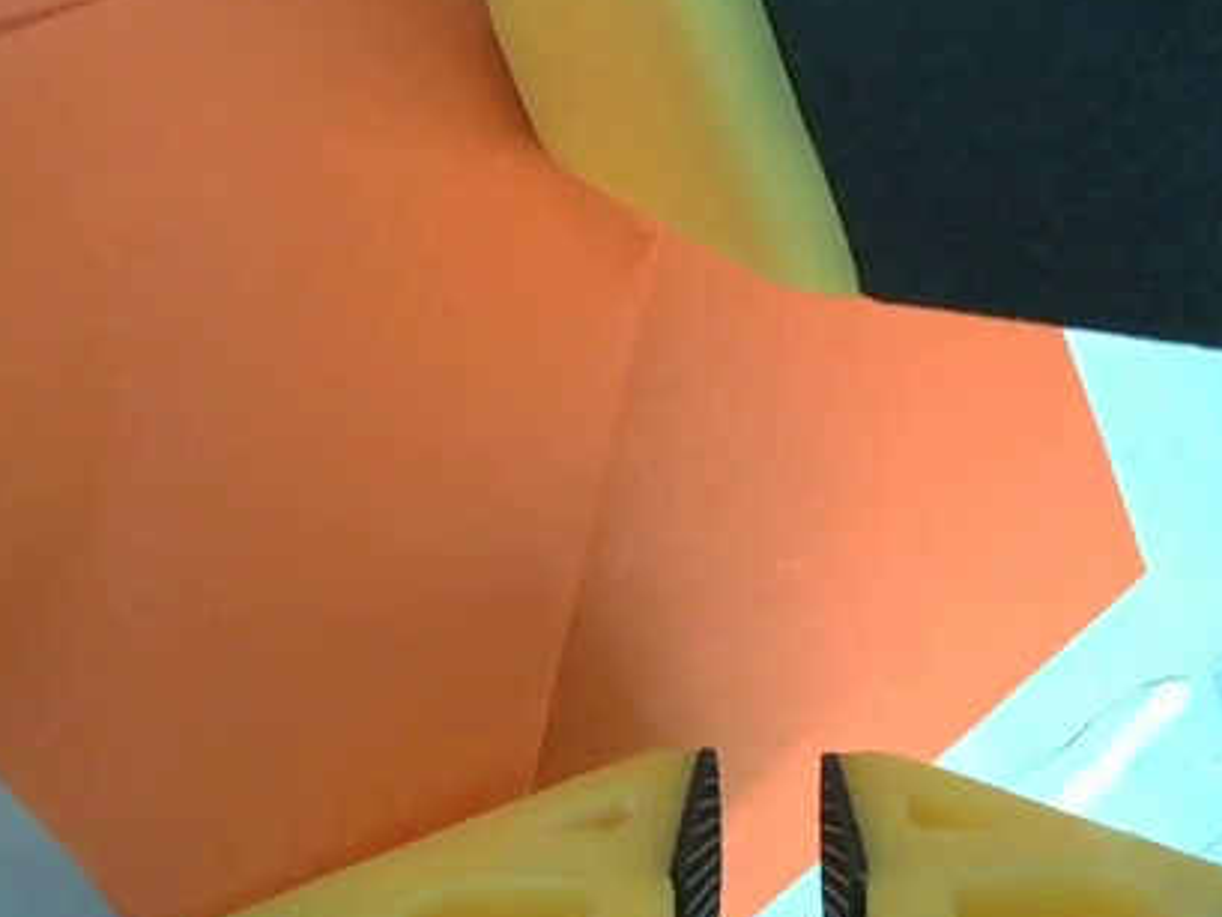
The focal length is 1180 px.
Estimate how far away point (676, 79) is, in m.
0.062
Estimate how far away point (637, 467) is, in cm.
9.9
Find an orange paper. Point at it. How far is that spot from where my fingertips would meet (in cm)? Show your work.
Where the fingertips would meet: at (769, 812), depth ≈ 9.3 cm
Orange paper: at (309, 482), depth ≈ 8.5 cm
Ahead = object depth − fingertip depth = 8.5 − 9.3 = -0.8 cm
Right of the fingertips ≈ -3.4 cm
Down from the fingertips ≈ -2.7 cm
Straight-line distance = √(ahead² + right² + down²) = √((-0.8)² + (-3.4)² + (-2.7)²) = 4.4 cm
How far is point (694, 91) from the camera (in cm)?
6.1
